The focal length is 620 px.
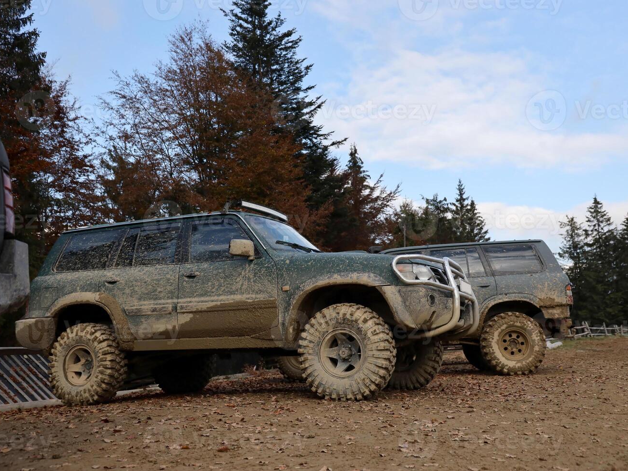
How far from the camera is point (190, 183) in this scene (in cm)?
1825

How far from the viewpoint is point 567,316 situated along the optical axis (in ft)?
34.3

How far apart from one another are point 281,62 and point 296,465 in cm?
3179

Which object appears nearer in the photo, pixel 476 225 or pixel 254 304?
pixel 254 304

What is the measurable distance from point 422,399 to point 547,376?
4132mm

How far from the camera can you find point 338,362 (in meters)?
6.73

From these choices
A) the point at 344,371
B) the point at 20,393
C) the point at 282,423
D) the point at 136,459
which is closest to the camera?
the point at 136,459

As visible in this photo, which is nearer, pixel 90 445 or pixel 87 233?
pixel 90 445

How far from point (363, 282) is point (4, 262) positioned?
3.76 m

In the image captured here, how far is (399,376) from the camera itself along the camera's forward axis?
26.7 ft

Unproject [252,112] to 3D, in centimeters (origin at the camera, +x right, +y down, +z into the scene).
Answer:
(-197, -396, 1978)

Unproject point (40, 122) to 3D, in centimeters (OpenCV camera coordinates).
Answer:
(-785, -324, 1777)

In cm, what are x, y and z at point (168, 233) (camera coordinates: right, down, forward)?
(-184, -3, 785)

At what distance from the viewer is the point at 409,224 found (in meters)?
44.8

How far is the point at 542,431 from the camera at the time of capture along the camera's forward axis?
197 inches

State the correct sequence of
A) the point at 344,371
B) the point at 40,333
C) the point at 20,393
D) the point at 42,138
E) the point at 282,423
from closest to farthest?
the point at 282,423, the point at 344,371, the point at 40,333, the point at 20,393, the point at 42,138

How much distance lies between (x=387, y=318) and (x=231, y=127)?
1313 centimetres

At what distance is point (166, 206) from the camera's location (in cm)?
1828

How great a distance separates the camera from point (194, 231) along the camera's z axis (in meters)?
7.71

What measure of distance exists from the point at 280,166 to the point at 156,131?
386cm

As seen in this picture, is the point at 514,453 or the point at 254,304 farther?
the point at 254,304

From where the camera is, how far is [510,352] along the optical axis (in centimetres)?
1048

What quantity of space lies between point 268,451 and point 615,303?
66.0m
